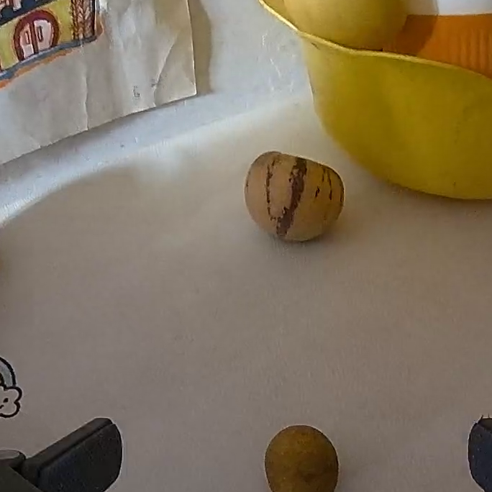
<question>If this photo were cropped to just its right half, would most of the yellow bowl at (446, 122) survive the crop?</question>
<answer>yes</answer>
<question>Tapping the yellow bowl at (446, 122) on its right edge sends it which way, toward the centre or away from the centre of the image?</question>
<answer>toward the centre</answer>
